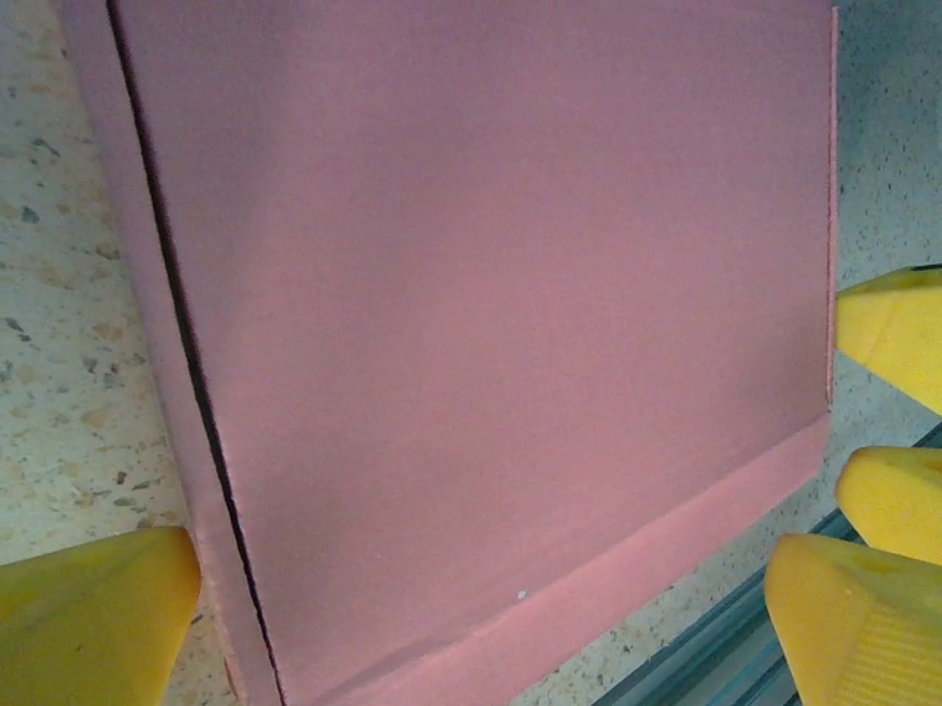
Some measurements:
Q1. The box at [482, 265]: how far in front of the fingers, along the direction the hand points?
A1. About 0.036 meters along the axis.

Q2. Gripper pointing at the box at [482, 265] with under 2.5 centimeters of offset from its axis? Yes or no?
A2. no

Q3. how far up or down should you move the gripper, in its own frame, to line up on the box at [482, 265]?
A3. Move 0.038 meters up.

